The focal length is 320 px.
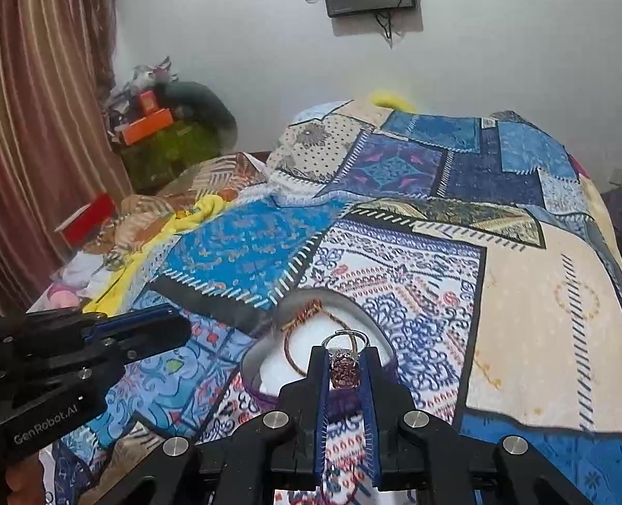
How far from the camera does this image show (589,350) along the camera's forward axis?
0.605ft

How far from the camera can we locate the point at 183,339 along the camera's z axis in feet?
0.527

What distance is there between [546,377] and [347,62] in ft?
5.065

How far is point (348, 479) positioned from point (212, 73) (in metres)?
1.992

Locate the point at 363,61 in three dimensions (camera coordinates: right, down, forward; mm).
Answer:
(224, -912, 1316)

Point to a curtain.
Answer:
(11, 117)

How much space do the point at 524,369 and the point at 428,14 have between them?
146.8cm

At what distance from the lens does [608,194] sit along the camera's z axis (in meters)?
0.964

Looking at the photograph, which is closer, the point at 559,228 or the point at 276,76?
the point at 559,228

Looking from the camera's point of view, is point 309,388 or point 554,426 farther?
point 554,426

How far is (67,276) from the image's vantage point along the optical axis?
0.774 metres

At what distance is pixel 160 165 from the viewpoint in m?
1.557

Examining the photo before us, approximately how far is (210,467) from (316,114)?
827 mm

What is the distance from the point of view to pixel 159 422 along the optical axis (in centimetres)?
21.7

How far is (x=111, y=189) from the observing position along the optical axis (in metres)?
1.671

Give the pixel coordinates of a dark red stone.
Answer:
(344, 370)

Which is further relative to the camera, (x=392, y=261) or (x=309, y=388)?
(x=392, y=261)

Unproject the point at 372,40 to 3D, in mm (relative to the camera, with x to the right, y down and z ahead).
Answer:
(259, -989, 1232)

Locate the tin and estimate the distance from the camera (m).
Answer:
(256, 388), 0.185 m

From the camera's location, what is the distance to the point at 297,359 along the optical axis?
211 mm
